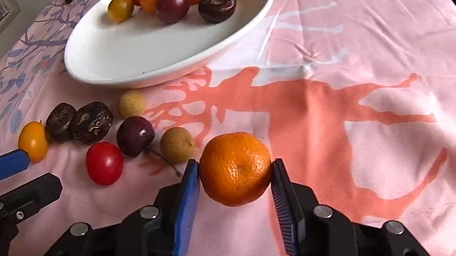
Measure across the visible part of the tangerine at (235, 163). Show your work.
True span: about 3.7 cm
Edges: (235, 132), (235, 206)
Span in the image = 206 - 132 = 74 px
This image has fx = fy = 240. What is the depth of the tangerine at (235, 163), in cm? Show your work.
Depth = focal length * true span / span in the image = 240 * 3.7 / 74 = 12.0 cm
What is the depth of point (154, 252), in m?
0.062
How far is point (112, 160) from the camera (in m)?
0.153
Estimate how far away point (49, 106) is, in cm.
22.9
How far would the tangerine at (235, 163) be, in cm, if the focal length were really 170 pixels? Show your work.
Depth = focal length * true span / span in the image = 170 * 3.7 / 74 = 8.5 cm
